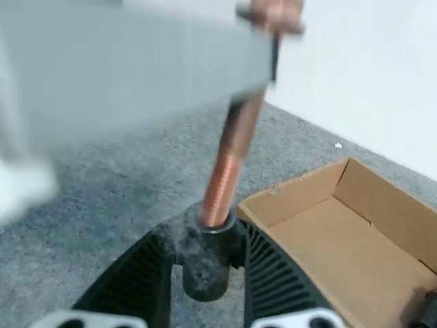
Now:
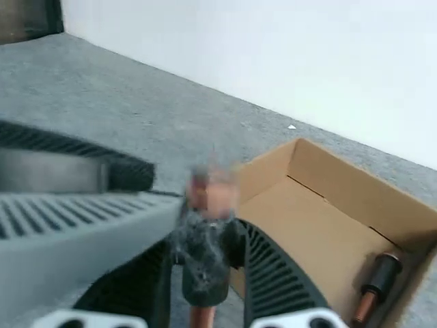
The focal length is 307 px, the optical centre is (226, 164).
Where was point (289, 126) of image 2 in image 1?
[336, 144]
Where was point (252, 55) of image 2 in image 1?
[304, 69]
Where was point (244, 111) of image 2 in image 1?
[289, 124]
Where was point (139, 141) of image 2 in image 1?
[186, 145]
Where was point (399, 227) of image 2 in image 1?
out of view
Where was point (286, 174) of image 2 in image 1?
[332, 194]
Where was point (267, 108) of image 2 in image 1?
[313, 124]
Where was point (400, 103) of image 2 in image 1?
out of view
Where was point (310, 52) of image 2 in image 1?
[366, 70]
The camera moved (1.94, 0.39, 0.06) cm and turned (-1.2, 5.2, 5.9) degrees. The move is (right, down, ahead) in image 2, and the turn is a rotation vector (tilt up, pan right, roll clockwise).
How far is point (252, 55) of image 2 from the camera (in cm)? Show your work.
In image 1: (304, 69)
Lens distortion: small
Corrected for the turn = (304, 69) rotated by (1.2, -5.2, -5.9) degrees = (265, 58)
Disparity in x = 265 - 252 = 13 px
Pixels from centre = 265 - 226 = 39 px
Depth = (focal length × move right - pixels from centre × move ahead) / disparity = (307 × 1.94 - 39 × 0.06) / 13 = (595.58 - 2.34) / 13 = 593.24 / 13 = 45.6 cm
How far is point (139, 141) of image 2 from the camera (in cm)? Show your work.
In image 1: (186, 145)
Lens distortion: small
Corrected for the turn = (186, 145) rotated by (1.2, -5.2, -5.9) degrees = (155, 144)
Disparity in x = 155 - 139 = 16 px
Pixels from centre = 155 - 226 = -71 px
Depth = (focal length × move right - pixels from centre × move ahead) / disparity = (307 × 1.94 - (-71) × 0.06) / 16 = (595.58 - (-4.26)) / 16 = 599.84 / 16 = 37.5 cm
